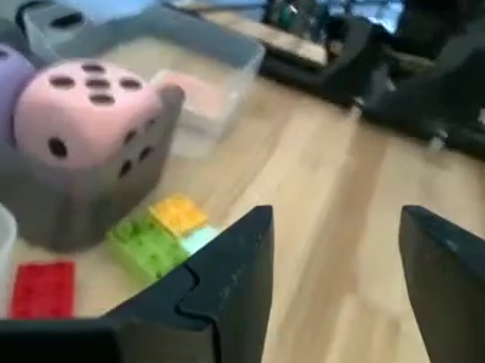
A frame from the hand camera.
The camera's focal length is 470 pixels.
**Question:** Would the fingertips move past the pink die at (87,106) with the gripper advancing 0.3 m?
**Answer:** Yes.

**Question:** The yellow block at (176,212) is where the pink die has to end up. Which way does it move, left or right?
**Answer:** Right.

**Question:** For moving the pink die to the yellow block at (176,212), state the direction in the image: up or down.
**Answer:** Down.

